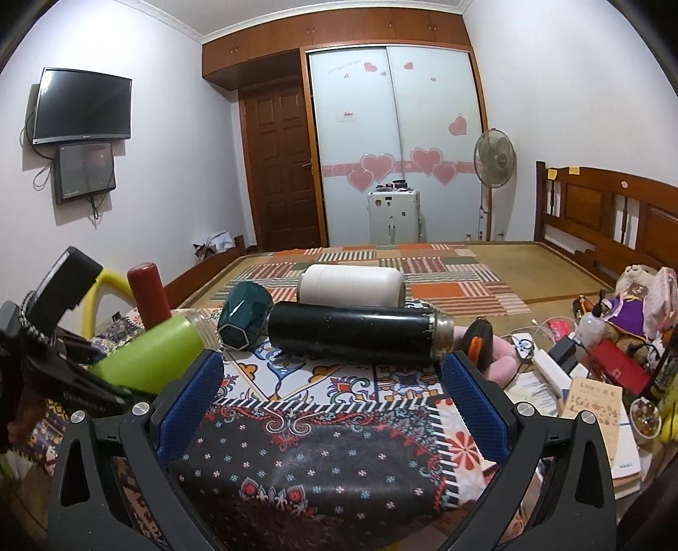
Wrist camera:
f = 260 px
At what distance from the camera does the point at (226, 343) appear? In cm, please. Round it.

32 cm or so.

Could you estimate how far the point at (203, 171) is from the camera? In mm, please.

I'd say 2014 mm.

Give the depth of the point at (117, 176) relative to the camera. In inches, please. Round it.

Depth: 42 in.

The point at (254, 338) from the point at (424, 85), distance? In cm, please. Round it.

They're about 233 cm apart.

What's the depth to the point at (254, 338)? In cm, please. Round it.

It's 33 cm away.

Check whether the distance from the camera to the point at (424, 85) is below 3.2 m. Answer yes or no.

yes

